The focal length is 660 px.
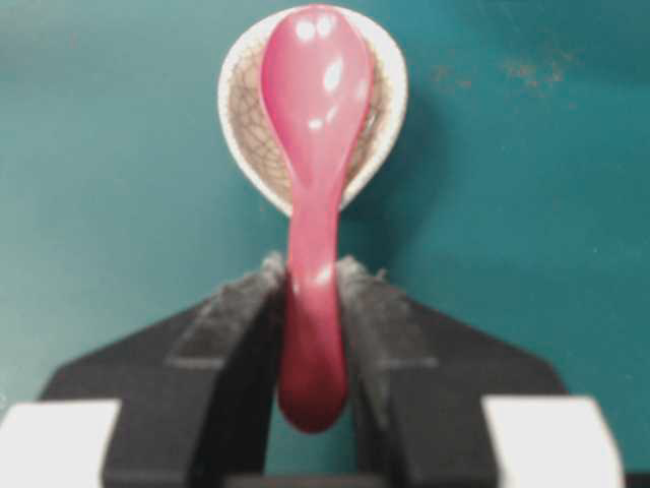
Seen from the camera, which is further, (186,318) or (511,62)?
(511,62)

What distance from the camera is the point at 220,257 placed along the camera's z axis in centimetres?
22.4

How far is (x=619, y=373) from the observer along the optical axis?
195 millimetres

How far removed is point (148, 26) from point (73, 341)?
0.492 ft

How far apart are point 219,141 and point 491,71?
0.112 meters

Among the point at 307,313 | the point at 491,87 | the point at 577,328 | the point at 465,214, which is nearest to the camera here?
the point at 307,313

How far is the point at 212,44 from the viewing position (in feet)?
0.923

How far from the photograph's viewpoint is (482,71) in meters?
0.265

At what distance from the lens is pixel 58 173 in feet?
0.813

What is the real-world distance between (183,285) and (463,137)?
11.6 centimetres

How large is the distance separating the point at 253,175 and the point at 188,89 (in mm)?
77

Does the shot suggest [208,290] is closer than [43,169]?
Yes

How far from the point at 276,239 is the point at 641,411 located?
0.124m

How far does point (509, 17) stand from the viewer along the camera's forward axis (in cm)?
28.1

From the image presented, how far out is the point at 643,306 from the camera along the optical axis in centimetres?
20.7

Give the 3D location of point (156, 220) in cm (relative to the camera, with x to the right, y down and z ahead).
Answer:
(-5.8, -1.2, 23.4)

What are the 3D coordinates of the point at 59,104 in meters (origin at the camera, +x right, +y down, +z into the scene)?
(-0.106, -0.060, 0.267)

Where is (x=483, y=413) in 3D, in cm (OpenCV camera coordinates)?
(1.9, 1.9, 7.8)

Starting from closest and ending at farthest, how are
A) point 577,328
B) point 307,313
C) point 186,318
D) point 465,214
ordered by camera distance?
point 186,318, point 307,313, point 577,328, point 465,214

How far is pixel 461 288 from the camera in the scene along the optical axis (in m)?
0.213

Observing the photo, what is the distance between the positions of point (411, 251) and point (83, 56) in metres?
0.167

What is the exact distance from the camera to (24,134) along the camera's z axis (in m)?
0.259

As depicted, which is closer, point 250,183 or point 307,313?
point 307,313
